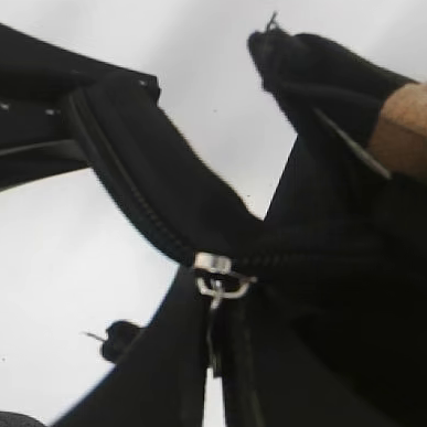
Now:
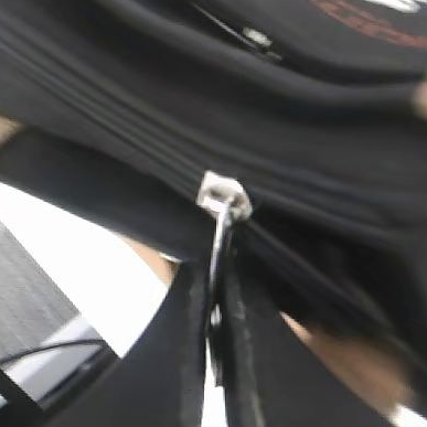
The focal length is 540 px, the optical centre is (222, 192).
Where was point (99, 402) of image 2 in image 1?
on the gripper
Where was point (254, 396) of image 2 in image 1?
on the gripper
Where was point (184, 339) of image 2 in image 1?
on the gripper
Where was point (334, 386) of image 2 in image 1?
on the gripper
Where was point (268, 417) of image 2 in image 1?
on the gripper
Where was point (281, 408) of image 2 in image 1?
on the gripper
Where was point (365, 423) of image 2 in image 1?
on the gripper
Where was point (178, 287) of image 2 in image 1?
on the gripper
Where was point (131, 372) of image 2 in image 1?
on the gripper
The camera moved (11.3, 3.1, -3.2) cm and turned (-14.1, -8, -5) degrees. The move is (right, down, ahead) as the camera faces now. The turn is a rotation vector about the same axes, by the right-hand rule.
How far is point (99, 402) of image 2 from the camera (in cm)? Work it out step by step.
In image 1: it moves with the camera, so can't triangulate
Depth by eye ≈ 7.0 cm
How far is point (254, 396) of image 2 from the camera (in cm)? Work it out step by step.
In image 1: it moves with the camera, so can't triangulate
Depth by eye ≈ 7.1 cm
